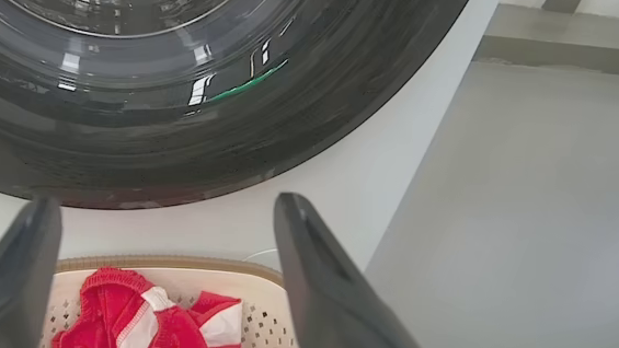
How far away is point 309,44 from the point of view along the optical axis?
402 mm

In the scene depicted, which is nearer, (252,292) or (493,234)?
(252,292)

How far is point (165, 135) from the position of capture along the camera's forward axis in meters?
0.408

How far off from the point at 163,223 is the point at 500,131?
945 mm

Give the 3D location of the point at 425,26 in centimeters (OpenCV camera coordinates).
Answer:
(8.2, -10.6, 40.6)

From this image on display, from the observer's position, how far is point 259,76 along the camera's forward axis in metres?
0.413

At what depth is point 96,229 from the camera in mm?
487

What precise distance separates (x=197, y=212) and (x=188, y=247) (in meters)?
0.049

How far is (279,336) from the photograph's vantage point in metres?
0.548

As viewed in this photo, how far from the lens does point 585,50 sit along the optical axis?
5.359 feet

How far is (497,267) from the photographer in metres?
0.899

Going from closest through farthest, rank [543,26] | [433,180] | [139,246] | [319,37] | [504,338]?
[319,37] → [139,246] → [504,338] → [433,180] → [543,26]

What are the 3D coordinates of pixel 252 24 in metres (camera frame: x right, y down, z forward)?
(-0.044, -0.118, 0.420)

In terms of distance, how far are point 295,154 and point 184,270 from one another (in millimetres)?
176

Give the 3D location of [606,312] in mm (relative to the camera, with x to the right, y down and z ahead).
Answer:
(426, 202, 886)

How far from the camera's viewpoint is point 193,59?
1.404 feet

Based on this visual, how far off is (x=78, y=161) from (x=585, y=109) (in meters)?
1.377

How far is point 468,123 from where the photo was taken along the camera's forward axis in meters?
1.261

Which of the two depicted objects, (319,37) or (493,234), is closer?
(319,37)

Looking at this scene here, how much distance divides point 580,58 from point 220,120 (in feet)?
4.923

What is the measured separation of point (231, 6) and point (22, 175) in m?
0.216

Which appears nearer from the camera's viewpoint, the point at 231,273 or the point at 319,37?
the point at 319,37

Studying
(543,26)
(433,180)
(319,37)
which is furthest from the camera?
(543,26)
